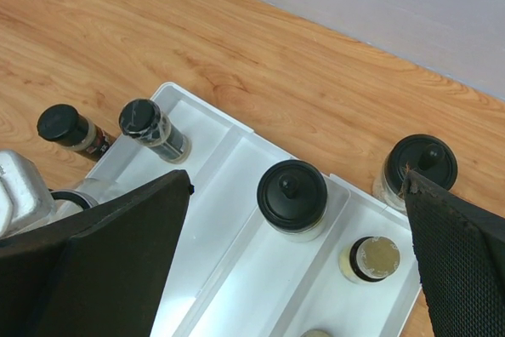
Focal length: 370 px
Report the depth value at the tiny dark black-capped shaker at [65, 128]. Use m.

0.362 metres

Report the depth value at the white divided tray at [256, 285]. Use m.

0.396 metres

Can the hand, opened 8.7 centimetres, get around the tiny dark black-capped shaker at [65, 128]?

yes

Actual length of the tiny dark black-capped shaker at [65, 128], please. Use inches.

3.0 inches

